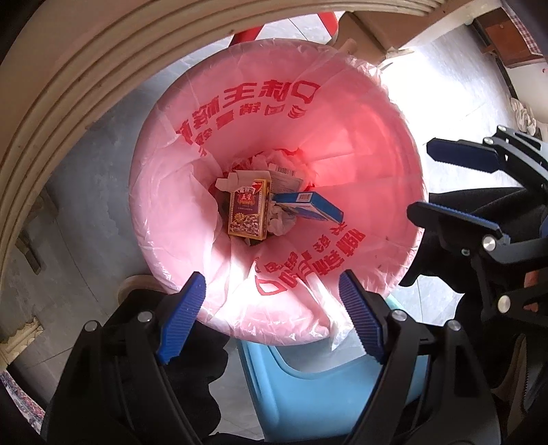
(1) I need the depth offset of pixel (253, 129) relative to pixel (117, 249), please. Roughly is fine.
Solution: around -110 mm
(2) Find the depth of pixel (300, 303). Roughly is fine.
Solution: around 197 mm
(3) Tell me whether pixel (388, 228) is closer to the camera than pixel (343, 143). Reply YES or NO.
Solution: YES
